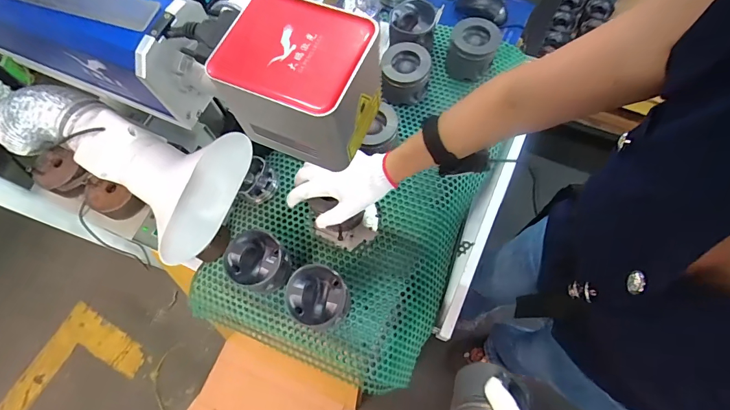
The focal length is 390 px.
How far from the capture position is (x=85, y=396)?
1.36m

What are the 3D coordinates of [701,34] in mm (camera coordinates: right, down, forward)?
(206, -104, 245)

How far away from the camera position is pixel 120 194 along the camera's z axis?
1.824 feet

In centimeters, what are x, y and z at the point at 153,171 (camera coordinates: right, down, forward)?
(-25.9, -4.1, 47.8)

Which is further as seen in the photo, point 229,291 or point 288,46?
point 229,291

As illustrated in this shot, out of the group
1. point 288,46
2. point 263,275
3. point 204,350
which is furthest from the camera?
point 204,350

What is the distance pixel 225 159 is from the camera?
1.648ft

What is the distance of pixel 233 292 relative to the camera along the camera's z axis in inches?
25.83

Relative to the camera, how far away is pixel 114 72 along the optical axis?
39.4 centimetres

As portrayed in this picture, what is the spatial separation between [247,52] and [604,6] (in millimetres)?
1603

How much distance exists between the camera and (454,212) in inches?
27.91

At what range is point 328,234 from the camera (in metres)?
0.69

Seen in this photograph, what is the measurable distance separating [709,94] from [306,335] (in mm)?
556

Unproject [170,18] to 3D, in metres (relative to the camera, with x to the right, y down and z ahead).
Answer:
(-0.181, -0.173, 0.363)

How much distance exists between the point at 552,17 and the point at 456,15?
0.77m

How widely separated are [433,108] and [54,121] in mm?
609

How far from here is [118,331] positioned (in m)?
1.43

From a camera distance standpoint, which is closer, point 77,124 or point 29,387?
point 77,124

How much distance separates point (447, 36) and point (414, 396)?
1.03m

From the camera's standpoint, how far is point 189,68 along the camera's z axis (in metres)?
0.39

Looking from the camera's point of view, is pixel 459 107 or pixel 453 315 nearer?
pixel 459 107

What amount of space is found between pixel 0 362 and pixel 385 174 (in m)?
2.08

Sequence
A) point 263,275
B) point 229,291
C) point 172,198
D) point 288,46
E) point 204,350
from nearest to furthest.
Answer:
1. point 288,46
2. point 172,198
3. point 263,275
4. point 229,291
5. point 204,350
